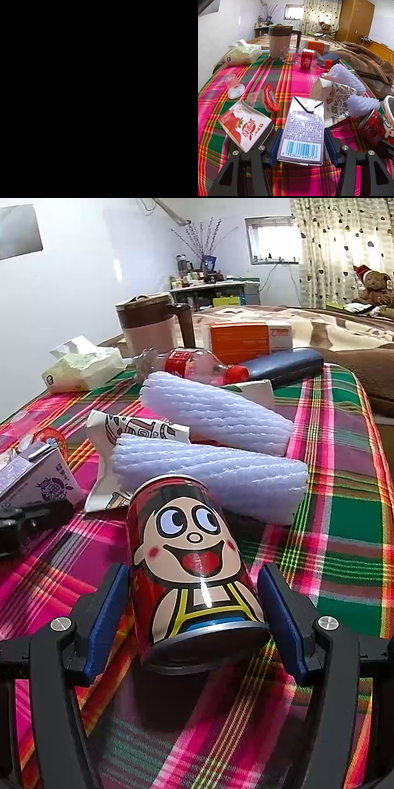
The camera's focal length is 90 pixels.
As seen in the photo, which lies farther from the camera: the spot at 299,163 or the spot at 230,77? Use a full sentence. When the spot at 299,163 and the spot at 230,77 are compared by camera distance, the farther is the spot at 230,77.
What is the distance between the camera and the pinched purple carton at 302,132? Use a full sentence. The distance from the camera to the pinched purple carton at 302,132 is 3.2 inches.
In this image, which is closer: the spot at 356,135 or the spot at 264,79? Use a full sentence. When the spot at 356,135 and the spot at 264,79 are compared by distance to the camera, the closer is the spot at 356,135.
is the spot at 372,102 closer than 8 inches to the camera Yes.
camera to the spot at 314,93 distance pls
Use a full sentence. The spot at 314,93 sits 5.6 inches from the camera.
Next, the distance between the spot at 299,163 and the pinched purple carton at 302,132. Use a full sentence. The pinched purple carton at 302,132 lies at a distance from the spot at 299,163 of about 1.1 inches.
